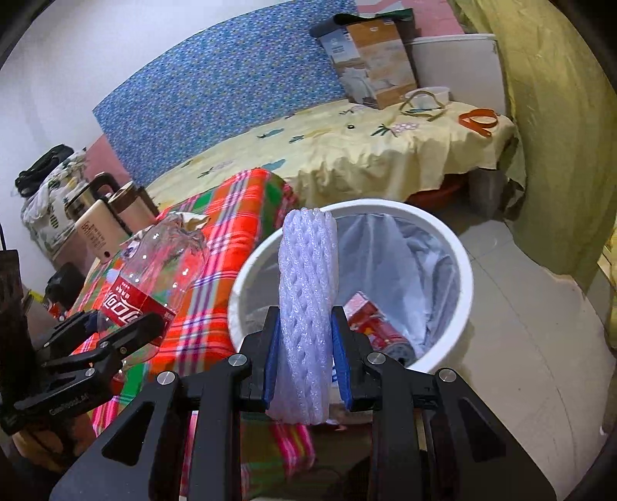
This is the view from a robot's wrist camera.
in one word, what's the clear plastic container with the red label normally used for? drinks
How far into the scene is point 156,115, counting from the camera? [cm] 116.1
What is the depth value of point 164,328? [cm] 14.1
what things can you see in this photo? a gripper holding a white foam sleeve, a lined white bin with some red packaging in it, a clear plastic bottle with a red label, a plaid cloth, a bed with a yellow floral cover, a cardboard box and a greenish-yellow curtain.
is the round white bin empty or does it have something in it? has something in it
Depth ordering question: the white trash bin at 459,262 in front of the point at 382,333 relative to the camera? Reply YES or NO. YES.
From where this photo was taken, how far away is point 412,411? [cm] 5.0
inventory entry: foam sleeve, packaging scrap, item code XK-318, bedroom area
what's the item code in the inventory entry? XK-318
